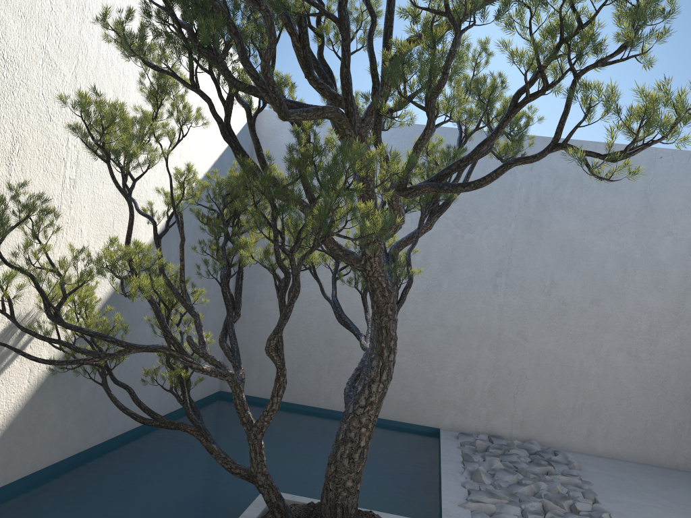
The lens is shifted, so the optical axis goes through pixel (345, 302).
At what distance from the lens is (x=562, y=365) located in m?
5.34

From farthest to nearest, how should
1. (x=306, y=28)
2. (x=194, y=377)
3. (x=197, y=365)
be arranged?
(x=194, y=377)
(x=197, y=365)
(x=306, y=28)

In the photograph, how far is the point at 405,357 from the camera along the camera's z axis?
5550mm

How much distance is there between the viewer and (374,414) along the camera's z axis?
8.51ft

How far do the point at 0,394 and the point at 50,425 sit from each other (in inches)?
18.8

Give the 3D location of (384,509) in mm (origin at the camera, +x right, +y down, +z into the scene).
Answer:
(223, 1194, 3437)

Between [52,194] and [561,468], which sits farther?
[561,468]

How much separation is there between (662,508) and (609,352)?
1.57m

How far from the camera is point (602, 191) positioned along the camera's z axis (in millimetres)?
5271

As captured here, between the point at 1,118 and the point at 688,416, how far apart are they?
17.9 feet

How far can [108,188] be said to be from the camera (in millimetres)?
3442

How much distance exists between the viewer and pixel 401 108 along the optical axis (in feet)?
6.46

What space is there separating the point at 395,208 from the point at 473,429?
11.8 ft

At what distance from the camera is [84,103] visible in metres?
1.99

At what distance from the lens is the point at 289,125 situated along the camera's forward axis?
5691 millimetres

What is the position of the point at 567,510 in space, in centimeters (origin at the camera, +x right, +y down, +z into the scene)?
(139, 130, 373)

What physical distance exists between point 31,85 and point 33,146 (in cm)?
27

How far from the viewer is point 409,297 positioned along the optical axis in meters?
5.54

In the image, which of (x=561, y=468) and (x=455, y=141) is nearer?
(x=561, y=468)

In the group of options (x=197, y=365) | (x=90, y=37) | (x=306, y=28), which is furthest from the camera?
(x=90, y=37)

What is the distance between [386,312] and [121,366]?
206 centimetres

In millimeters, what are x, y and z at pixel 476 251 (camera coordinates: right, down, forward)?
(1191, -466, 5442)

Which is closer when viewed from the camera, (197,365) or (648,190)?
(197,365)
